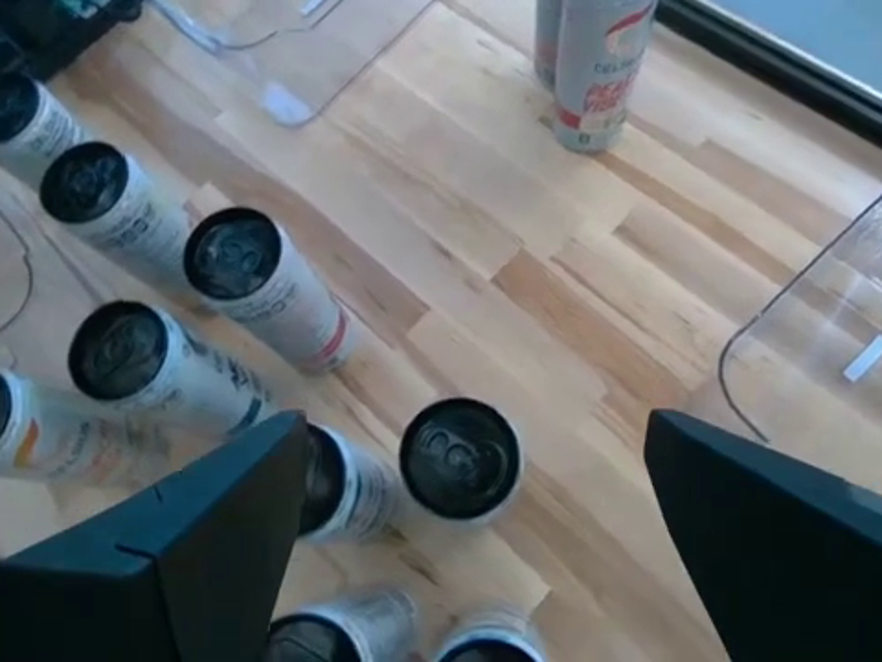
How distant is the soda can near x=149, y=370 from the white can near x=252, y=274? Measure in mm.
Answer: 70 mm
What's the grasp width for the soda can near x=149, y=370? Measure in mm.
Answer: Best guess: 55 mm.
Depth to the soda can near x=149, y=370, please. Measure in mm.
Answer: The soda can near x=149, y=370 sits about 300 mm away.
